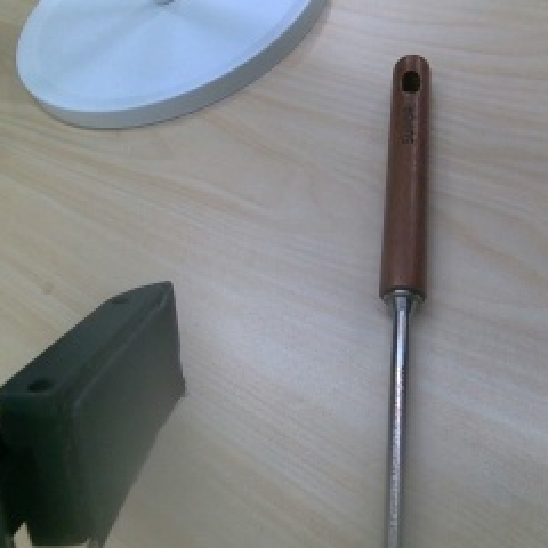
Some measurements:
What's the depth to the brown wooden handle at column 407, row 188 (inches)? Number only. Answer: 7.7
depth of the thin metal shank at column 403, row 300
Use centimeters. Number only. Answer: 17.6
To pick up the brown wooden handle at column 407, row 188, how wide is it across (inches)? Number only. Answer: 0.6
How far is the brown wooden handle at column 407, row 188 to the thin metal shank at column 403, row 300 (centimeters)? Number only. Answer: 4.8
